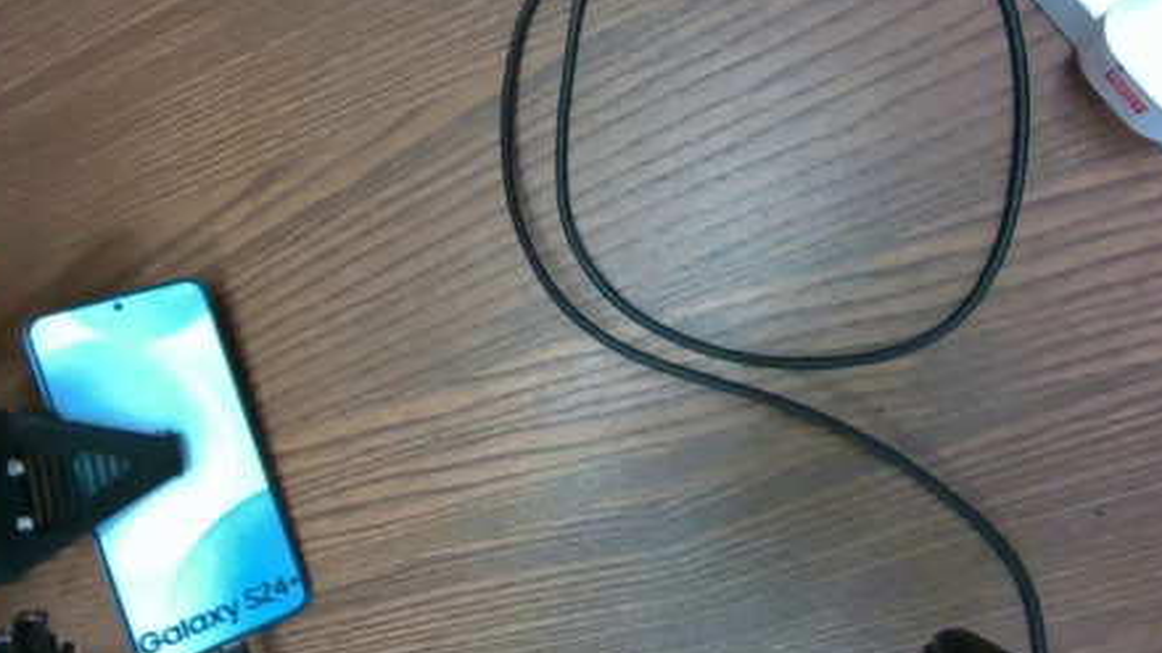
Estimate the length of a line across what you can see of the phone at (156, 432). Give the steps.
True size ≈ 15.9 cm
Edges: (109, 300), (231, 641)
Size in the image = √((231 − 109)² + (641 − 300)²) = 362 px
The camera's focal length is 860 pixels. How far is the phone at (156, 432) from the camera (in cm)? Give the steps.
Distance from the camera = focal length × true size ÷ size in the image = 860 × 15.9 ÷ 362 = 37.8 cm
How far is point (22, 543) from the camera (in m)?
0.315
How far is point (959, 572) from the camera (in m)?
0.323
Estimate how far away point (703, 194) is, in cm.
34.5
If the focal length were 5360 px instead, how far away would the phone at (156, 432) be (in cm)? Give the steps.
Distance from the camera = focal length × true size ÷ size in the image = 5360 × 15.9 ÷ 362 = 235.4 cm
